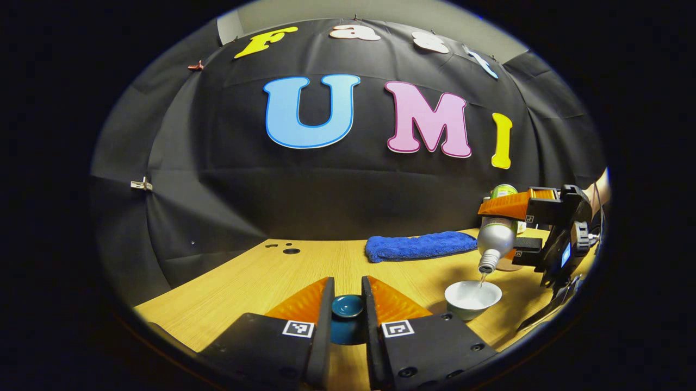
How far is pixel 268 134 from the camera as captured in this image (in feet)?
1.567

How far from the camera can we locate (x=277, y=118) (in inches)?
18.41

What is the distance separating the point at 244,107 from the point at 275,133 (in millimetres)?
185

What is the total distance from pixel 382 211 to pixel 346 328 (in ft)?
1.682

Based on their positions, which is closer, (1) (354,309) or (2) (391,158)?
(1) (354,309)

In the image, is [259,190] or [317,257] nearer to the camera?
[317,257]

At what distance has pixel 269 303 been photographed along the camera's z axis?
8.06 inches

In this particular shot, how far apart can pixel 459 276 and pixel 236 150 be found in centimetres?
73.4

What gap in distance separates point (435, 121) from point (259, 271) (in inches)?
29.44

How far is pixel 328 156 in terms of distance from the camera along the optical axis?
1.715ft

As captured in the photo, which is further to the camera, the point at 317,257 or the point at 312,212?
the point at 312,212

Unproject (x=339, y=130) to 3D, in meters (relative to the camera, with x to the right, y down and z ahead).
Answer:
(-0.023, -0.249, 0.501)

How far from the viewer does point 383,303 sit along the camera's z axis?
89 mm

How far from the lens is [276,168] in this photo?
517 millimetres

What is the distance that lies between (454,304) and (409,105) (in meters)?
0.639

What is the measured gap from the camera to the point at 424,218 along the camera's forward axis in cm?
59.6

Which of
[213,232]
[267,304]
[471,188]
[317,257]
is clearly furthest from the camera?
[471,188]

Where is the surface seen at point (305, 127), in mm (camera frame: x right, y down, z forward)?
(-127, -258, 486)

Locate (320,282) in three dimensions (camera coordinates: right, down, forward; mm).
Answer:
(-21, 75, 126)

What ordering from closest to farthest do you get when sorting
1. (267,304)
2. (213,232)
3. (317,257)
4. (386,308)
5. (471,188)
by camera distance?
1. (386,308)
2. (267,304)
3. (317,257)
4. (213,232)
5. (471,188)

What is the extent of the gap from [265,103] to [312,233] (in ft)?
1.779

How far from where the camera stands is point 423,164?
1.808 ft

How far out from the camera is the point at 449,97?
49.7 cm
